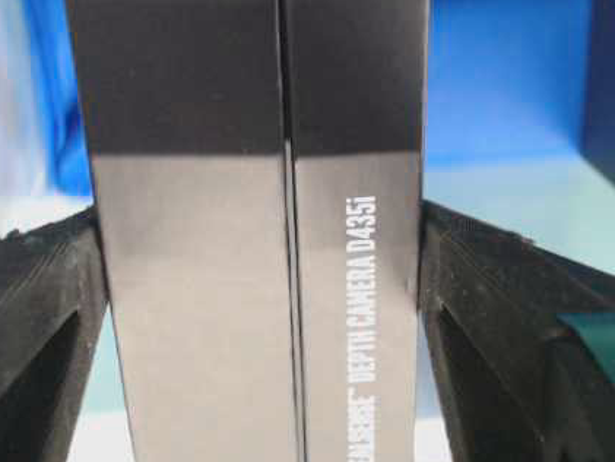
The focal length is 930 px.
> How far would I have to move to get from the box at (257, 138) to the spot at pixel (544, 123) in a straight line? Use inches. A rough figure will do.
9 inches or so.
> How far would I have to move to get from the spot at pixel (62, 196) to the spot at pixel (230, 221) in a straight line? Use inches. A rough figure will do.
8 inches or so.
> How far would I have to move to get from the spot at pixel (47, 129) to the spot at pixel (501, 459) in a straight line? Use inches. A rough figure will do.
9 inches or so.
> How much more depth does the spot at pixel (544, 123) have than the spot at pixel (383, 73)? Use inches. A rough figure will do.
Close to 8 inches.
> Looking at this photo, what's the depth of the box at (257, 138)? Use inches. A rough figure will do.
The depth is 5 inches.
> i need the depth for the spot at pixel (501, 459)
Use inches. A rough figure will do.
It's 5 inches away.
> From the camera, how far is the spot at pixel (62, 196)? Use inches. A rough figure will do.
Maybe 13 inches.
